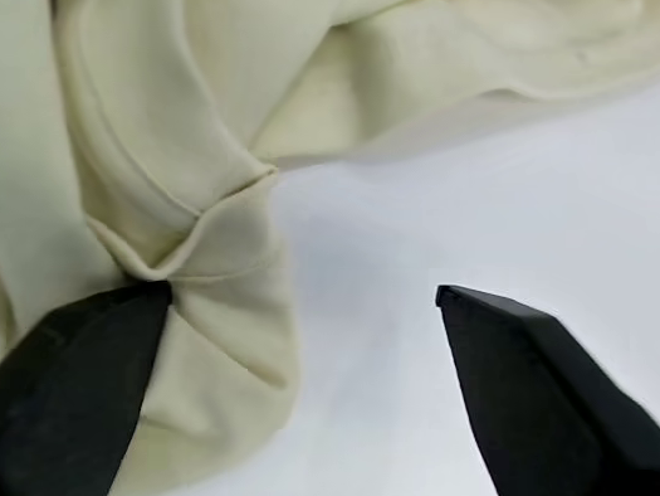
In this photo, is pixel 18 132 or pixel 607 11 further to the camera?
pixel 607 11

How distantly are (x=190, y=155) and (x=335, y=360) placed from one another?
0.236 ft

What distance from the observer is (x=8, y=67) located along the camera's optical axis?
0.213 feet

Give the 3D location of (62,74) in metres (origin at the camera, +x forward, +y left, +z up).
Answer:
(0.070, 0.050, 0.032)

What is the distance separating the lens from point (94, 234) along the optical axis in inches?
2.96

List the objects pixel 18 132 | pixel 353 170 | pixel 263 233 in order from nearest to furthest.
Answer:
pixel 18 132 → pixel 263 233 → pixel 353 170

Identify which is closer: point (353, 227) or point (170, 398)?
point (170, 398)

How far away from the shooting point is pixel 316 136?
10.3 centimetres

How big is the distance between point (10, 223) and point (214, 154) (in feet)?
0.132

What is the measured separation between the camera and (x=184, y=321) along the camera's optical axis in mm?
92

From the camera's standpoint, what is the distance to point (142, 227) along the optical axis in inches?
3.17

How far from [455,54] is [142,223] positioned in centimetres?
9.4

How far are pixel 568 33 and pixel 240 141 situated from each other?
0.125 metres

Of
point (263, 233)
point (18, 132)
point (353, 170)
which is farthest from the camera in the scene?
point (353, 170)

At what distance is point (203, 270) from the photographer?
0.089 meters

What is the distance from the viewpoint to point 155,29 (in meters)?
0.070

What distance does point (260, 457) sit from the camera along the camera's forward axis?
0.107 metres

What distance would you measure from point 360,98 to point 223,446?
101mm

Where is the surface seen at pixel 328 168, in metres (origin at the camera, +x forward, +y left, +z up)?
(0.113, 0.000, 0.023)

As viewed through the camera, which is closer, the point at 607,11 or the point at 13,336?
the point at 13,336

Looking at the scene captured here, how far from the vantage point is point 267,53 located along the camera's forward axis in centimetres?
8.3

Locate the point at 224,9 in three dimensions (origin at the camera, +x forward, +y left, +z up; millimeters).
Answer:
(75, 20, 46)
